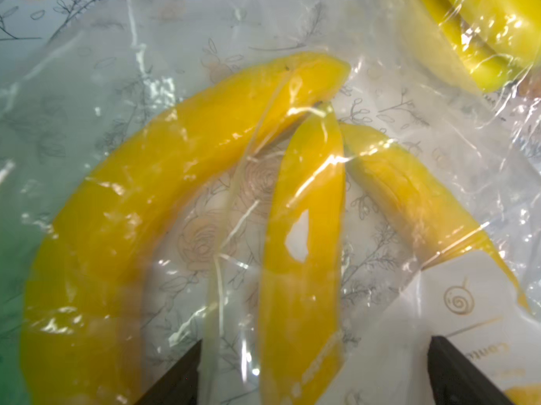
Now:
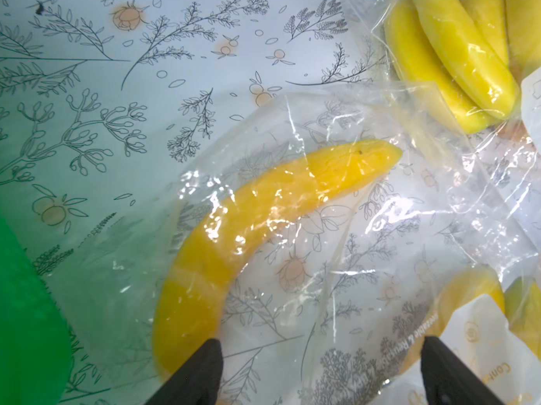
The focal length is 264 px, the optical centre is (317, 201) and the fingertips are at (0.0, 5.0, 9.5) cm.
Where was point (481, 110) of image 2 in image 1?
[495, 56]
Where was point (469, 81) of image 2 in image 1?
[477, 9]
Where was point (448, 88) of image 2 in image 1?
[447, 22]
